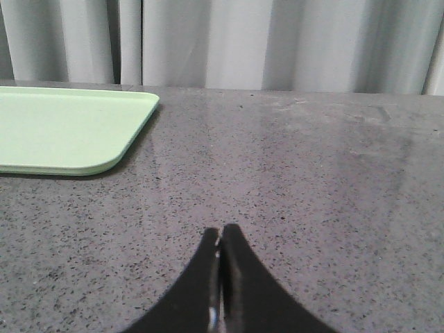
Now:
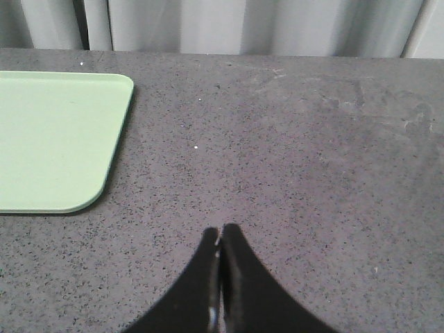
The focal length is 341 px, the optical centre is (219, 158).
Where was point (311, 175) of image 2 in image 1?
[342, 163]
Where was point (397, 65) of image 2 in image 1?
[419, 98]
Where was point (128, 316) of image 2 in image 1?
[133, 258]
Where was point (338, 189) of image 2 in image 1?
[375, 173]
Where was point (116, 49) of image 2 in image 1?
[144, 84]
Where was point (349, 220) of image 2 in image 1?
[392, 195]
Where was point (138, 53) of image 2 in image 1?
[165, 87]
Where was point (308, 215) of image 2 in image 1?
[343, 190]
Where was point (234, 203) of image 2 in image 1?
[258, 178]
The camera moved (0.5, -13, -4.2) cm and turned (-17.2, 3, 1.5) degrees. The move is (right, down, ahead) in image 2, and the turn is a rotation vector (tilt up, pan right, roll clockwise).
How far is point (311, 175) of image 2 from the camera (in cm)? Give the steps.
Same point in image 1: (342, 163)
Lens distortion: small
With the camera's turn undone = (342, 163) rotated by (17.2, -3, -1.5) degrees = (326, 56)
Disparity in y = 56 - 175 = -119 px
Pixels from centre = 56 - 158 = -102 px
Depth = (focal length * move down - pixels from centre * move ahead) / disparity = (341 * (-13) - (-102) * (-4.2)) / (-119) = (-4433 - 428.4) / (-119) = -4861.4 / (-119) = 40.9 cm
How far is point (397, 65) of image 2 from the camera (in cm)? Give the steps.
Same point in image 1: (419, 98)
Lens distortion: small
With the camera's turn undone = (419, 98) rotated by (17.2, -3, -1.5) degrees = (412, -19)
Disparity in y = -19 - 65 = -84 px
Pixels from centre = -19 - 158 = -177 px
Depth = (focal length * move down - pixels from centre * move ahead) / disparity = (341 * (-13) - (-177) * (-4.2)) / (-84) = (-4433 - 743.4) / (-84) = -5176.4 / (-84) = 61.6 cm
